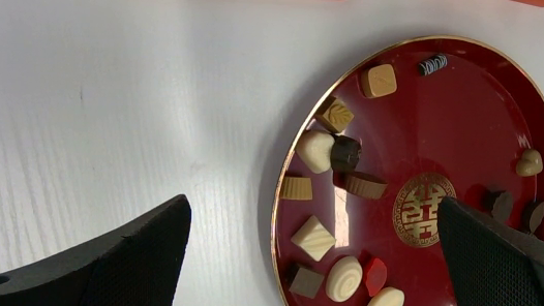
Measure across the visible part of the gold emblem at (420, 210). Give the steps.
Physical size: about 6.9 cm
Opposite edges: (407, 244), (435, 173)
Apparent size = sqrt((435 - 407)^2 + (244 - 173)^2) = 76 px
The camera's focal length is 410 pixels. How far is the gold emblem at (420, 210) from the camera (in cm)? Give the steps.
Depth = focal length * physical size / apparent size = 410 * 6.9 / 76 = 37.2 cm
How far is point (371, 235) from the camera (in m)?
0.349
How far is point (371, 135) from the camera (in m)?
0.335
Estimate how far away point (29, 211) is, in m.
0.252
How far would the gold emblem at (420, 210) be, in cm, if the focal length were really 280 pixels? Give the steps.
Depth = focal length * physical size / apparent size = 280 * 6.9 / 76 = 25.4 cm
